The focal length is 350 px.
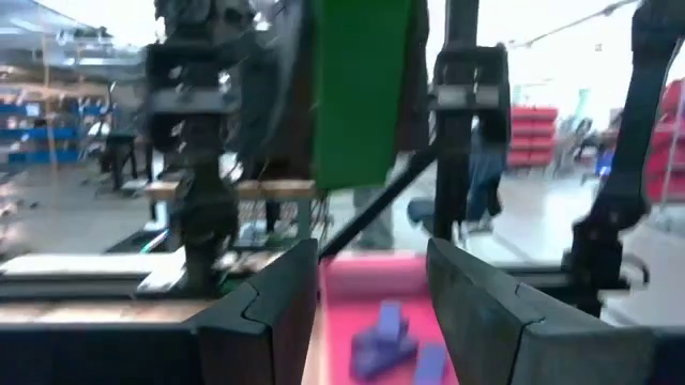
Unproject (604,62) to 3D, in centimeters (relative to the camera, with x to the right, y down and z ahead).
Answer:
(332.4, -170.3, 439.3)

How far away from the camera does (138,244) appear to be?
1.69 metres

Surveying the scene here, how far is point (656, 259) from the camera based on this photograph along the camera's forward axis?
117.89 inches

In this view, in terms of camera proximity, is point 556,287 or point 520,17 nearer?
point 556,287

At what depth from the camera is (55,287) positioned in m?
0.50

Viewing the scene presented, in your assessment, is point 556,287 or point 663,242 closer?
point 556,287

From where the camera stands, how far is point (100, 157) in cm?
499.1

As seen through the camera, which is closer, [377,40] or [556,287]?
[377,40]

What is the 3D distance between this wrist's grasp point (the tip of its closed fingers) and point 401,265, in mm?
400

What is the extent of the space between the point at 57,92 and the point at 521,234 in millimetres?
5914

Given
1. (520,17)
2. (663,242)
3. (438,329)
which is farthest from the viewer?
(520,17)

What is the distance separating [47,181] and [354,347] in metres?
5.85

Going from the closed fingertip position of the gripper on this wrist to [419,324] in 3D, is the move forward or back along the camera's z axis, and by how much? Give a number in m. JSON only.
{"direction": "forward", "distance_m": 0.327}

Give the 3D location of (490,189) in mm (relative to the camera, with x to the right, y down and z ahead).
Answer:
(885, -33, 2098)

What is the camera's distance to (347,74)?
0.11 meters

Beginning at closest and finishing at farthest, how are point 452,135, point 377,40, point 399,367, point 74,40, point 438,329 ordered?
point 377,40 < point 399,367 < point 438,329 < point 452,135 < point 74,40

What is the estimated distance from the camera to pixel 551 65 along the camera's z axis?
4493 mm

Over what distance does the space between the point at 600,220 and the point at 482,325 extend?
22.03 inches

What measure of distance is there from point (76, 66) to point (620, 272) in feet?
19.82

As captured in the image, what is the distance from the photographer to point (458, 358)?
0.278 feet

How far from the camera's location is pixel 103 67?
481.6 cm

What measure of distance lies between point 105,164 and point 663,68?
19.799ft

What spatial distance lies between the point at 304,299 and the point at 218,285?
0.47 metres

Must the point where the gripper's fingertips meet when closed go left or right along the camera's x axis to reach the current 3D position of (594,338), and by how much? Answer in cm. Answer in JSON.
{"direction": "right", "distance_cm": 2.3}

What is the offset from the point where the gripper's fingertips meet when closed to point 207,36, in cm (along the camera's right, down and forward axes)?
(-15.7, -18.8, 25.8)

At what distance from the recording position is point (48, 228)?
3574 mm

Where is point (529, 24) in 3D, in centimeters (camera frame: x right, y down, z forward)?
(219.4, -203.8, 408.2)
